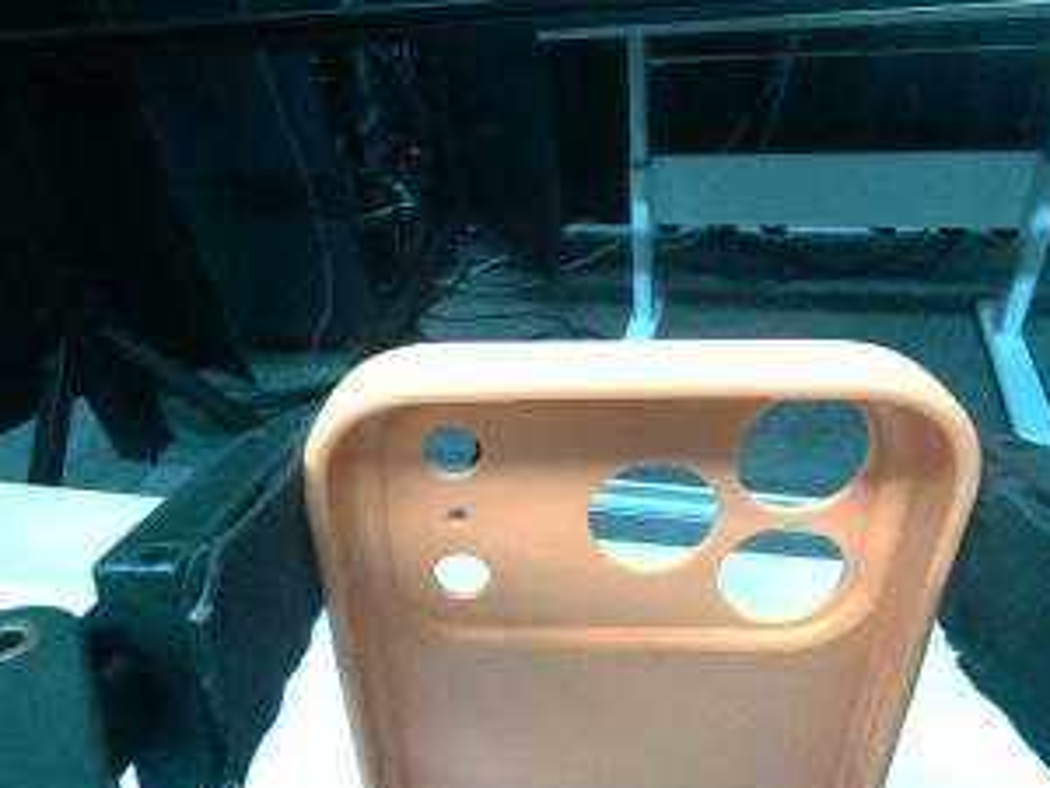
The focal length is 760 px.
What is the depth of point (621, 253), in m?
2.050
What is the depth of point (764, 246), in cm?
199.6
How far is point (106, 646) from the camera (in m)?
0.066
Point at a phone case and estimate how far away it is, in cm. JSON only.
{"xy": [642, 597], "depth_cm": 9.7}
